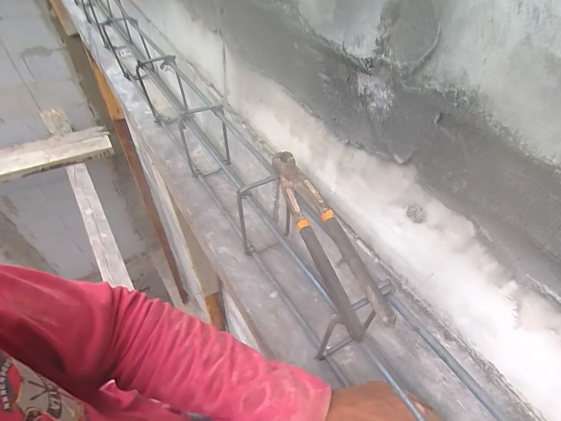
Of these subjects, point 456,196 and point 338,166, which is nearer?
point 456,196

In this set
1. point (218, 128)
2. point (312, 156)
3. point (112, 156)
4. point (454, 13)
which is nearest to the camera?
point (454, 13)

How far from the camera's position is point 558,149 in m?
0.158

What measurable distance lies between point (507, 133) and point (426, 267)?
14.2 centimetres

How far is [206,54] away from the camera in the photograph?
1.766 feet

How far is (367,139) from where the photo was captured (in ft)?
0.921

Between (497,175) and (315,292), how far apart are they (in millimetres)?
301

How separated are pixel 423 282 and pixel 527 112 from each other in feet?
0.576

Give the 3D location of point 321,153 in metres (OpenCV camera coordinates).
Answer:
(0.047, -0.065, 0.351)

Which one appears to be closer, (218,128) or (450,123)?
(450,123)

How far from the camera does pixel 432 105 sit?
20.4 centimetres

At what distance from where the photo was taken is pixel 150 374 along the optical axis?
0.987ft

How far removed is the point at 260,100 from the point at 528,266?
1.133ft

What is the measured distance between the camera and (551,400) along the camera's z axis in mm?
227

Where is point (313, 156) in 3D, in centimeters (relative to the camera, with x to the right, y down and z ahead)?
(3.9, -6.4, 36.4)

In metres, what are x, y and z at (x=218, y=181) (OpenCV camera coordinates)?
(-0.116, -0.055, 0.576)

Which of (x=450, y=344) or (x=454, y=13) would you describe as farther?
(x=450, y=344)

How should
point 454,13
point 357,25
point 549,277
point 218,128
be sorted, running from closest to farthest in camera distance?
1. point 454,13
2. point 549,277
3. point 357,25
4. point 218,128

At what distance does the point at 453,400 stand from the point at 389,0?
364 millimetres

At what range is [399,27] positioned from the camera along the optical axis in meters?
0.199

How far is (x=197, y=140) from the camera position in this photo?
641mm

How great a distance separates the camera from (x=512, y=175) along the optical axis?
7.24 inches

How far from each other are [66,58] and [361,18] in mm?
2482
